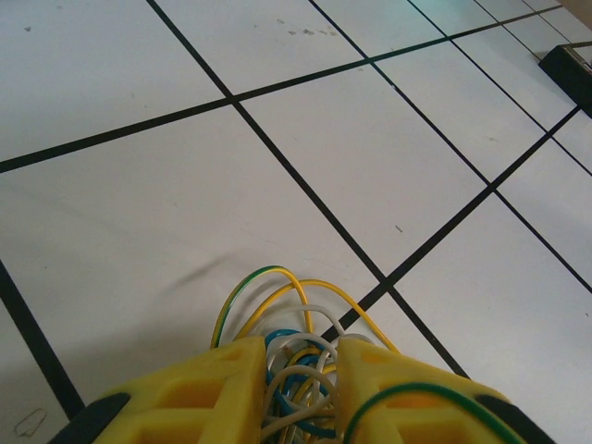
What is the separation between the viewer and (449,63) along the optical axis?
0.250 metres

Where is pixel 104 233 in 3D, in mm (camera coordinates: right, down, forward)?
(-57, 3, 110)

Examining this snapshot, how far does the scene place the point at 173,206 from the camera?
0.402 feet

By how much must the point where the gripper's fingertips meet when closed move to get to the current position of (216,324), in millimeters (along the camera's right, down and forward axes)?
(-24, -5, 13)

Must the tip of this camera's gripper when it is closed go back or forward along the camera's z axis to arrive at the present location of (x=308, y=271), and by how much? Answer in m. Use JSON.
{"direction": "forward", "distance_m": 0.035}

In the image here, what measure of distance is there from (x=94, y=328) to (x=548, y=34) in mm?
457

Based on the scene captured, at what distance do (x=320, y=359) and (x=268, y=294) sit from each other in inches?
1.04

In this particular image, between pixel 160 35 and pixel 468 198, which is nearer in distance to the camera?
pixel 160 35

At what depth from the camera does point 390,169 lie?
0.563 ft

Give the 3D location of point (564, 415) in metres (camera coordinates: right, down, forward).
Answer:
(0.102, 0.072, 0.137)

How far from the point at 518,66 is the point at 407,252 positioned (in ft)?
0.788

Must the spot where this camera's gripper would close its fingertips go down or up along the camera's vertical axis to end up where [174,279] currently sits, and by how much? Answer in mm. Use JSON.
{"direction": "up", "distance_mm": 17}

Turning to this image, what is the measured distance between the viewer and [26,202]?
106 mm

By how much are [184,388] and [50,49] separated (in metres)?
0.137

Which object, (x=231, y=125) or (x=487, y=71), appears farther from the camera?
(x=487, y=71)

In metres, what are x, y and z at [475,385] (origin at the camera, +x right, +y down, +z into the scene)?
(0.034, 0.030, 0.068)

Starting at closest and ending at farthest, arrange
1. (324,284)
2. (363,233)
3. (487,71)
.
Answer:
(324,284), (363,233), (487,71)

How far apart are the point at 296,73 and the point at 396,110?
5.8cm

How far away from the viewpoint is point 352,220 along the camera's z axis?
0.148 m

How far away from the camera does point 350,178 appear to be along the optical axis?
15.9cm

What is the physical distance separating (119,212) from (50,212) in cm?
1.9

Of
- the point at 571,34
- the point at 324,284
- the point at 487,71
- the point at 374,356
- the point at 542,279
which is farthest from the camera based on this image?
the point at 571,34

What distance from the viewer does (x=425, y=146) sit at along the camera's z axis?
191 millimetres

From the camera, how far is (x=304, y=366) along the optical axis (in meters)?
0.098

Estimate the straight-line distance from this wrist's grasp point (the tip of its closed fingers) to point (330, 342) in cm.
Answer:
2.7

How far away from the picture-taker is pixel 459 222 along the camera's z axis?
0.560 feet
